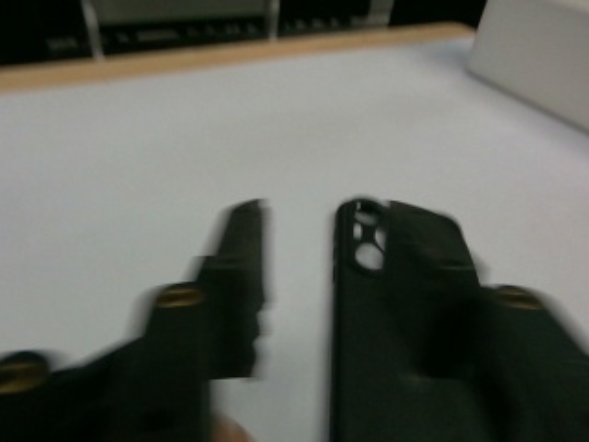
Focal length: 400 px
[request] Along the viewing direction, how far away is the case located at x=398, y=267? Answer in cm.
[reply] Roughly 9.0 cm
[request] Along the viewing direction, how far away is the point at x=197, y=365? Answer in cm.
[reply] Roughly 6.0 cm
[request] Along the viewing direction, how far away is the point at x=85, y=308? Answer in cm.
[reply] Roughly 18.5 cm
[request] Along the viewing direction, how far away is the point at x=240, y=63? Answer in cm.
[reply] Roughly 45.9 cm
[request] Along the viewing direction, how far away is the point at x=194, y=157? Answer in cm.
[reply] Roughly 28.3 cm
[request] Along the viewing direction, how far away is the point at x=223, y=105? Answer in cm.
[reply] Roughly 34.4 cm
